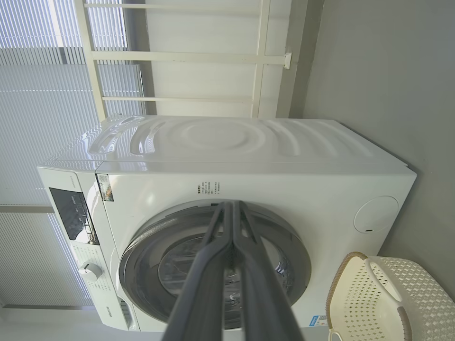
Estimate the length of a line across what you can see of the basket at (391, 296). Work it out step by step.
Real span ≈ 25.7 cm
Edge pixels: (328, 296), (449, 296)
Apparent span = 449 - 328 = 121 px
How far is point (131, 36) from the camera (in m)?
1.045
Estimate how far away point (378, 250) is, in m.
0.570
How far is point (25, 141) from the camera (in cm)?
129.9
